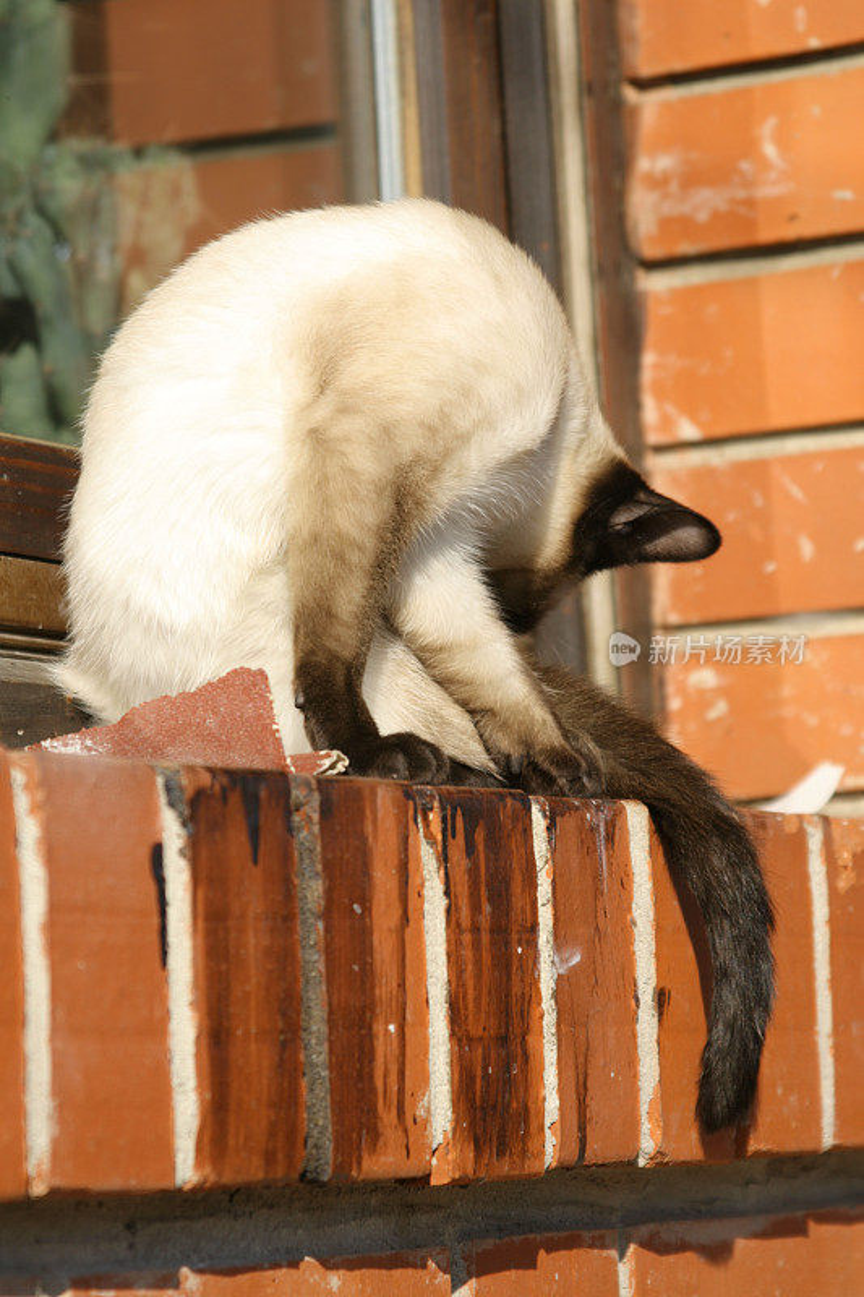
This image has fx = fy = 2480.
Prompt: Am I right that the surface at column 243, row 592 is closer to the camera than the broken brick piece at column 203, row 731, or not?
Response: No

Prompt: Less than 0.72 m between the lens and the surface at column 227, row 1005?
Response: No

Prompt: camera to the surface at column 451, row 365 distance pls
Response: Approx. 1.3 m

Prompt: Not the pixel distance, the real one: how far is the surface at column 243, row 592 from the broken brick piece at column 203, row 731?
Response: Approx. 0.2 m

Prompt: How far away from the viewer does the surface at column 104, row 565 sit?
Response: Approx. 1.3 m

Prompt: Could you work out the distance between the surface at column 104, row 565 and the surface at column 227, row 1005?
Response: Approx. 0.4 m

